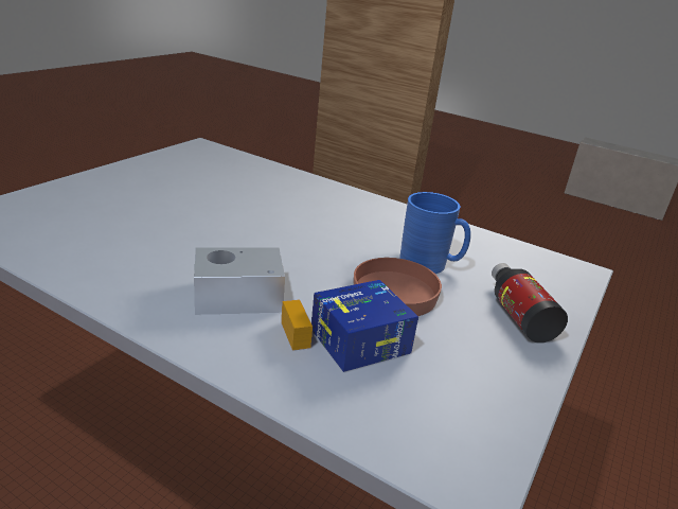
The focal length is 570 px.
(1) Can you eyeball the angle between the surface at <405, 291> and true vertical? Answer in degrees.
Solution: 90
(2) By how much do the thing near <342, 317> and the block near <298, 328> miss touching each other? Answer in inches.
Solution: 0.4
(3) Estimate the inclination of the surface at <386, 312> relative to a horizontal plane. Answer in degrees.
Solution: 0
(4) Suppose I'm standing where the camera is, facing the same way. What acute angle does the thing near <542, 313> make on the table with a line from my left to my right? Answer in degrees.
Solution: 78
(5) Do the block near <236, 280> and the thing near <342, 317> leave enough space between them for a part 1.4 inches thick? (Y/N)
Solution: Y
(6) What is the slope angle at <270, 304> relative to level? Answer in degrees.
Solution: 90
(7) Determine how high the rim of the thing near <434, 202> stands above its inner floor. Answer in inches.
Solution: 4.2
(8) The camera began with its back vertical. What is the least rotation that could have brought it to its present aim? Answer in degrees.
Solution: 29
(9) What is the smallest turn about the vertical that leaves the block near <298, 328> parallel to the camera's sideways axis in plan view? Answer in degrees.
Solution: 71
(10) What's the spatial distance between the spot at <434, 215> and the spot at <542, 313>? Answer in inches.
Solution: 8.6
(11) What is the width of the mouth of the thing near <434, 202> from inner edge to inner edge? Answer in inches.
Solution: 3.0
